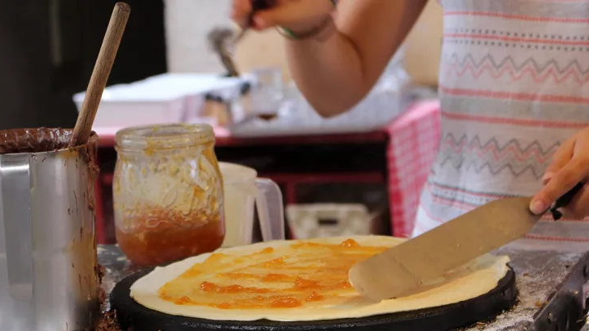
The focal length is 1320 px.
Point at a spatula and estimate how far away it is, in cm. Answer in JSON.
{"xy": [446, 249], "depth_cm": 135.8}
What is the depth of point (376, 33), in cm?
188.7
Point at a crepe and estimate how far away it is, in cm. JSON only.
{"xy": [296, 281], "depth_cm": 135.9}
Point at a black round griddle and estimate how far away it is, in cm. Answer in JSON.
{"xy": [305, 330], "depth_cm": 121.4}
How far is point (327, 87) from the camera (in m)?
1.893
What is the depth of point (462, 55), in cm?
181.9
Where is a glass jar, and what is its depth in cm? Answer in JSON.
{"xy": [166, 194], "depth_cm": 149.9}
